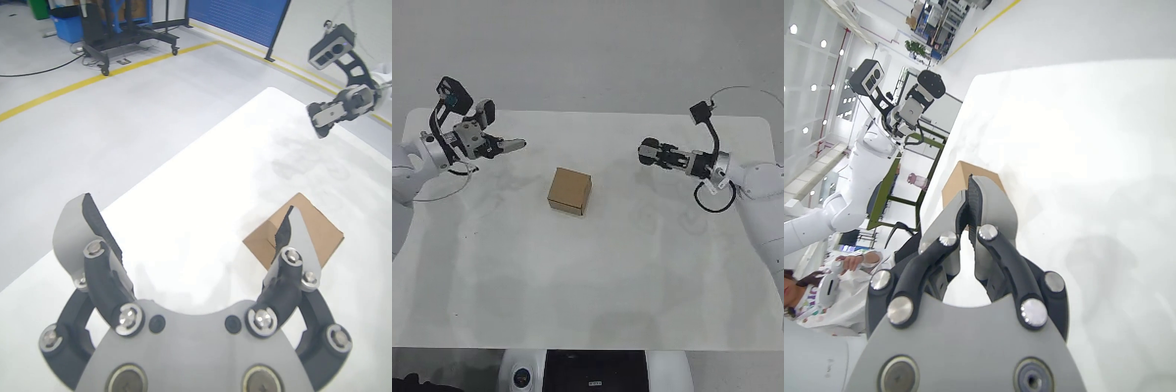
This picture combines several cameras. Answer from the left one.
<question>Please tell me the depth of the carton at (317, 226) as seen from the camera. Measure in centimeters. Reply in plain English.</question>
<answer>The carton at (317, 226) lies at roughly 22.7 cm from the camera.</answer>
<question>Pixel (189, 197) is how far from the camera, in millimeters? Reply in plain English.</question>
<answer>From the lens, pixel (189, 197) is about 309 mm away.</answer>
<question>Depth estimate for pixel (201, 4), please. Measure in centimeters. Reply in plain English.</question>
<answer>In camera coordinates, pixel (201, 4) has a depth of 259.6 cm.</answer>
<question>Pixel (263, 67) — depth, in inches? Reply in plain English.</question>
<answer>The camera sees pixel (263, 67) at a depth of 92.7 in.</answer>
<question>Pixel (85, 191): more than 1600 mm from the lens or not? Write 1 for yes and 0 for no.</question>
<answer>0</answer>
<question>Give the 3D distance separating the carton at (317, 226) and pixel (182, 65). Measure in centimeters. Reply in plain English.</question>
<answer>Between the carton at (317, 226) and pixel (182, 65), the distance is 236.2 cm.</answer>
